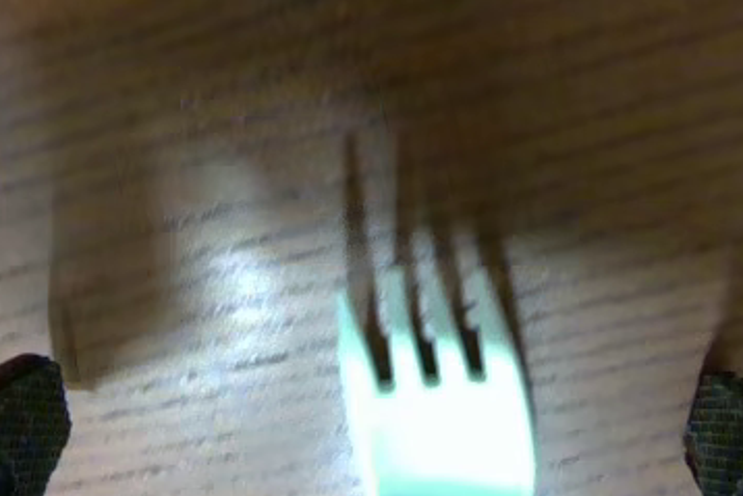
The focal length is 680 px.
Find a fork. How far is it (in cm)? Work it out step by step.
Position in the image: (443, 426)
Edge pixels: (350, 421), (526, 395)
Size in pixels = √((526 - 350)² + (421 - 395)²) = 178 px
Actual size ≈ 2.7 cm
Depth = focal length · actual size / size in pixels = 680 · 2.7 / 178 = 10.3 cm
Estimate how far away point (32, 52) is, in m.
0.083
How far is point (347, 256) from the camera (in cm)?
9.1
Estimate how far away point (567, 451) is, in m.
0.101
